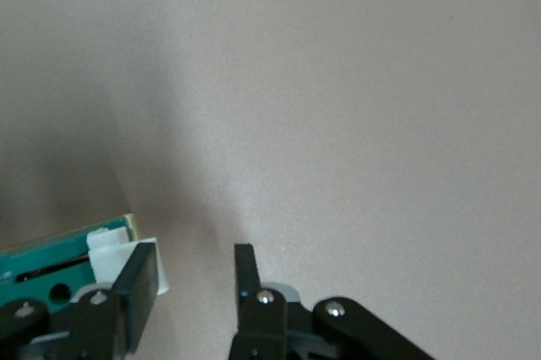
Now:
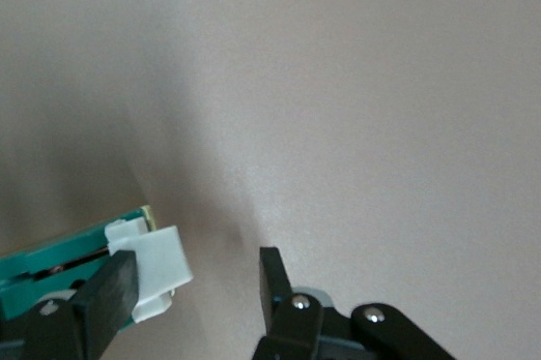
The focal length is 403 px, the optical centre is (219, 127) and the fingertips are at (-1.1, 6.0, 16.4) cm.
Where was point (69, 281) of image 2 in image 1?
[50, 285]
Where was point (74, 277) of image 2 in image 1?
[55, 281]
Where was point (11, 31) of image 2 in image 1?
[9, 37]
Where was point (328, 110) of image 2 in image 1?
[309, 132]
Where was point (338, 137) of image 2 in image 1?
[318, 158]
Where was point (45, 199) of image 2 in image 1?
[30, 202]
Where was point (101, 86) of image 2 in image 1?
[92, 95]
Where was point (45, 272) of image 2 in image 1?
[27, 274]
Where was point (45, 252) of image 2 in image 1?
[28, 255]
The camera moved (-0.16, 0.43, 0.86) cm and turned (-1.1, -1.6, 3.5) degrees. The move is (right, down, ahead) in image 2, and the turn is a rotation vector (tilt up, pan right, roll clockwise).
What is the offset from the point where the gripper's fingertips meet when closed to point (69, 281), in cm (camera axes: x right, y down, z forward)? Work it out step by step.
Same point in image 1: (50, 285)
Lens distortion: small
Without the rotation = (50, 285) rotated by (1.1, 1.6, -3.5) degrees = (74, 284)
Shift in x = 74 - 69 = 5 px, too small to triangulate
Depth by eye ≈ 15.6 cm
Right of the camera = (x - centre x) · depth / focal length = (69 - 219) · 15.6 / 403 = -5.8 cm
Down from the camera = (y - centre y) · depth / focal length = (281 - 127) · 15.6 / 403 = 6.0 cm
From the fingertips = (right, down, depth) - fingertips = (-5.8, 6.0, 15.6) - (-1.1, 6.0, 16.4) = (-4.7, 0.0, -0.8) cm
Would closing now pinch that exact spot? maybe
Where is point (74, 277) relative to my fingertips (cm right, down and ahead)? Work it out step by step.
Same point in image 1: (55, 281)
Lens distortion: small
Without the rotation = (55, 281) rotated by (1.1, 1.6, -3.5) degrees = (78, 280)
Shift in x = 78 - 74 = 4 px, too small to triangulate
Depth by eye ≈ 15.6 cm
Right of the camera = (x - centre x) · depth / focal length = (74 - 219) · 15.6 / 403 = -5.6 cm
Down from the camera = (y - centre y) · depth / focal length = (277 - 127) · 15.6 / 403 = 5.8 cm
From the fingertips = (right, down, depth) - fingertips = (-5.6, 5.8, 15.6) - (-1.1, 6.0, 16.4) = (-4.5, -0.2, -0.8) cm
Would closing now pinch that exact spot? maybe
